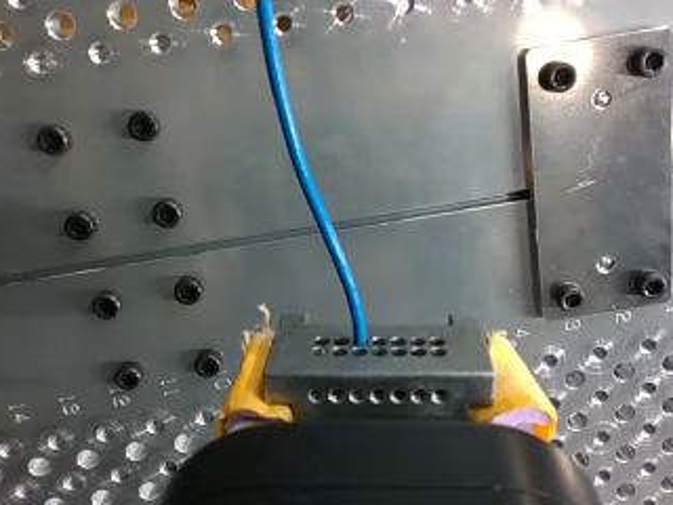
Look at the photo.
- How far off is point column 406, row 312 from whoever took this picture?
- 24.2 cm
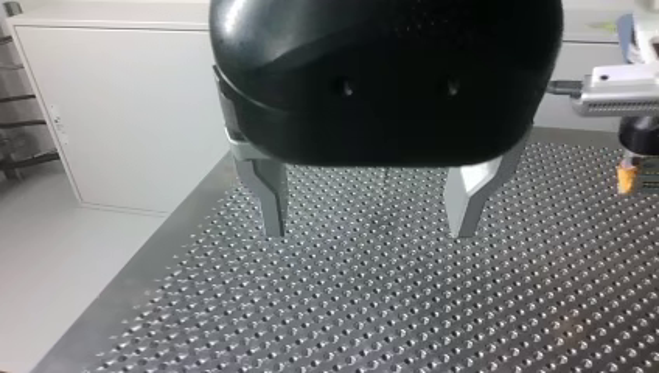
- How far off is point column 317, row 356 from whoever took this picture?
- 42.3 cm
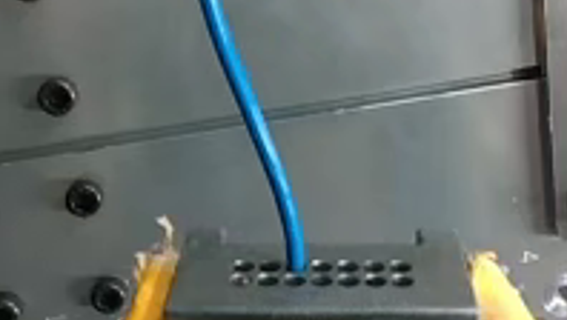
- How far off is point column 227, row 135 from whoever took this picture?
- 23.7 cm
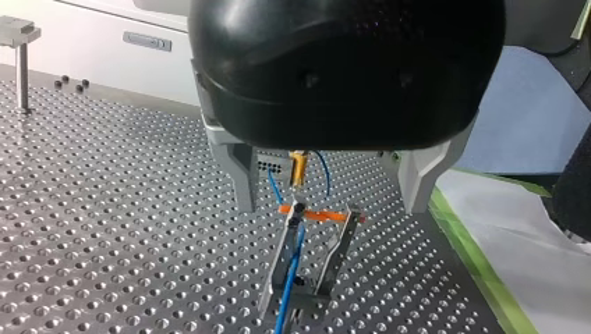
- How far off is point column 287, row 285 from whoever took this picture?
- 18.9 cm
